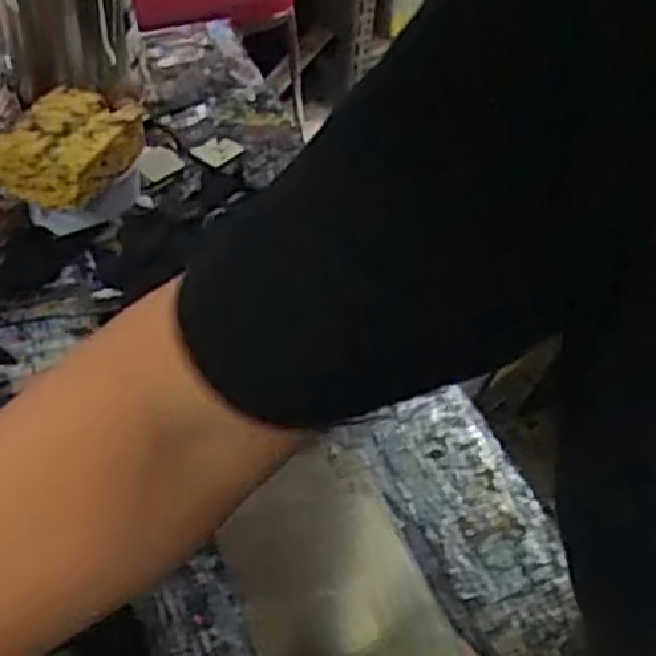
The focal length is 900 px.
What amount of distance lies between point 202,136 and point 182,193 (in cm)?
8.0

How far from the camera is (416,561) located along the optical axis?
0.486 m

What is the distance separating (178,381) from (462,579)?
0.232 meters

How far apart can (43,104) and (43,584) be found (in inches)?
15.04

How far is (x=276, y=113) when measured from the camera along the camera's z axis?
0.779 metres

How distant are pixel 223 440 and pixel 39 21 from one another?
0.487m

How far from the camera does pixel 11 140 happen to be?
557 millimetres

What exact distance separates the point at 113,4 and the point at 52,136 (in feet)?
0.589

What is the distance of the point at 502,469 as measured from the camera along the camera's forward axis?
529 millimetres

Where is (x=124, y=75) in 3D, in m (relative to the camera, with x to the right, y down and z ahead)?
(-0.176, -0.218, 0.764)

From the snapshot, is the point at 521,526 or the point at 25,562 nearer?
the point at 25,562

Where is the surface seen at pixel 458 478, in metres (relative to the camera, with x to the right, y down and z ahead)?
(0.075, 0.087, 0.525)

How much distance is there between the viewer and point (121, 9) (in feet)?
2.350

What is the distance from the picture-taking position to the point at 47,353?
553 millimetres

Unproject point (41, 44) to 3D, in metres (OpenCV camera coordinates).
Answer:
(-0.230, -0.228, 0.706)

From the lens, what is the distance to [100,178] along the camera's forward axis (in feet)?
1.915

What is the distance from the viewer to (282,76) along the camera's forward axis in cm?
224.1

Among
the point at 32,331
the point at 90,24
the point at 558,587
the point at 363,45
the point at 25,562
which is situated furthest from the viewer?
the point at 363,45

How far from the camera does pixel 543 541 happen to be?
50.0cm

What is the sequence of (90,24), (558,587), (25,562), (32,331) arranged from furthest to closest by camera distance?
(90,24)
(32,331)
(558,587)
(25,562)

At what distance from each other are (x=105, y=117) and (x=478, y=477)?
339mm

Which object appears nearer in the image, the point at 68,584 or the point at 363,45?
the point at 68,584

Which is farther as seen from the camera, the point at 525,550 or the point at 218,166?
the point at 218,166
